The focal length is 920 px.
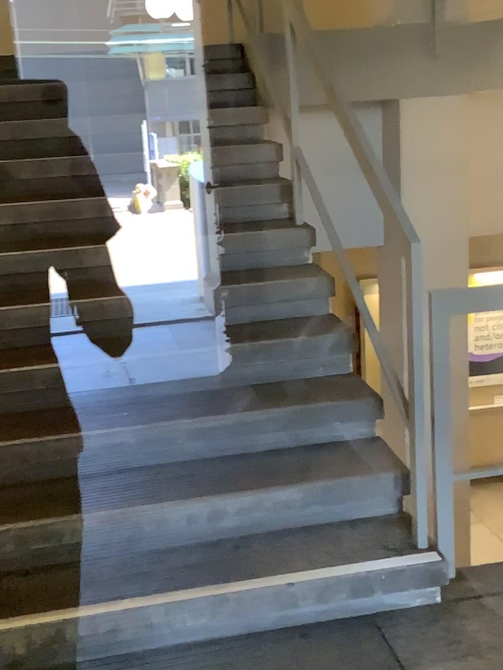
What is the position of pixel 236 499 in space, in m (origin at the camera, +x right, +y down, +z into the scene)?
(-0.05, 0.53, 3.00)

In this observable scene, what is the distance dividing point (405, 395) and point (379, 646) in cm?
78

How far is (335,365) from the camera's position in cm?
345

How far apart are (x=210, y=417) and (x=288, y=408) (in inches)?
11.1

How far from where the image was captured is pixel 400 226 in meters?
2.70

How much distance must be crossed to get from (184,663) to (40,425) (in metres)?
1.39

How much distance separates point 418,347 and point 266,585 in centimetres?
85

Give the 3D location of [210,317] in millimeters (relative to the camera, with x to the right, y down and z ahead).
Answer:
(-164, -70, 3634)

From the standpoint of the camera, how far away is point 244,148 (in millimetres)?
4378

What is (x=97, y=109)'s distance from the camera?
4701 millimetres

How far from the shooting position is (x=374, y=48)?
4.70 metres

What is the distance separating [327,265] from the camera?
3610 mm

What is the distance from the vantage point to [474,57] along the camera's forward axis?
4.89 meters

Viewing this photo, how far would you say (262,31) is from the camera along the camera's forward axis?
444cm

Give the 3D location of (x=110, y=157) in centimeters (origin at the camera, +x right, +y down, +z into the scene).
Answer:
(-68, -86, 442)

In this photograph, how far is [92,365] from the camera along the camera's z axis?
3.37 metres

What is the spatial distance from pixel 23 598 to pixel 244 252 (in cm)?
175
